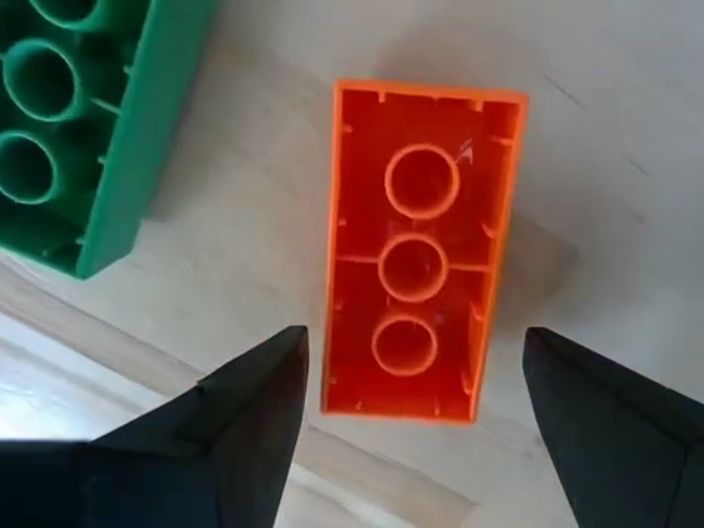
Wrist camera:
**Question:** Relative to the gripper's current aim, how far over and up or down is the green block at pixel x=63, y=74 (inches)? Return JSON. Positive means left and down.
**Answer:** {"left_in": 2.7, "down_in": -2.3}

